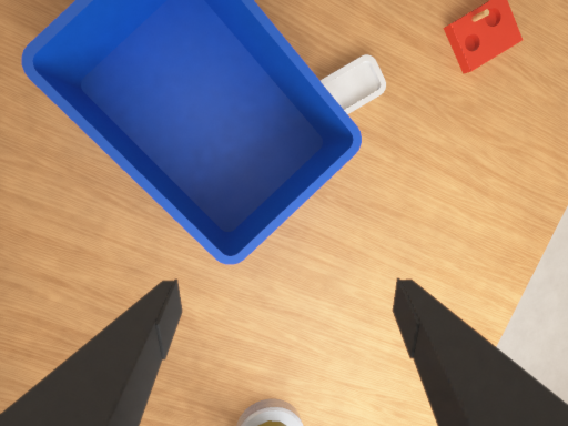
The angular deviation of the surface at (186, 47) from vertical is 90°.
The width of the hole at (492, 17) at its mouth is 2.1 centimeters.
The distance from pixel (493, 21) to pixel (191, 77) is 36.9 centimeters.
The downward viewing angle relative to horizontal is 77°.
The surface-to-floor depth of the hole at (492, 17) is 0.8 centimeters.
